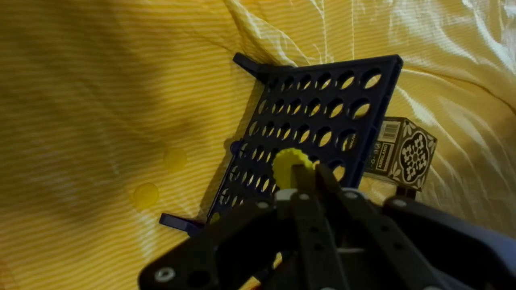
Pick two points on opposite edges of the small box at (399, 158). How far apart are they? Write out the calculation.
Physical size ≈ 11.8 cm
Edges: (392, 182), (410, 121)
Apparent size = sqrt((410 - 392)^2 + (182 - 121)^2) = 64 px
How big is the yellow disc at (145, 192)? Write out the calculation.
Physical size ≈ 3.5 cm
Edges: (145, 183), (145, 208)
Apparent size = 208 - 183 = 25 px
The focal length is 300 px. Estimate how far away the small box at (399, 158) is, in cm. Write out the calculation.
Distance from the camera = focal length * physical size / apparent size = 300 * 11.8 / 64 = 55.3 cm
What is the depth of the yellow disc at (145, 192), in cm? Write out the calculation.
Distance from the camera = focal length * physical size / apparent size = 300 * 3.5 / 25 = 42.0 cm
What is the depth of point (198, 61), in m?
0.415
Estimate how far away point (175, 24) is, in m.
0.370
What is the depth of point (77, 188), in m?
0.350
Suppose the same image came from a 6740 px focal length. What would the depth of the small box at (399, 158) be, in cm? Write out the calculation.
Distance from the camera = focal length * physical size / apparent size = 6740 * 11.8 / 64 = 1242.7 cm
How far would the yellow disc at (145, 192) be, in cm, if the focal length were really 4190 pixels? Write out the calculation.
Distance from the camera = focal length * physical size / apparent size = 4190 * 3.5 / 25 = 586.6 cm
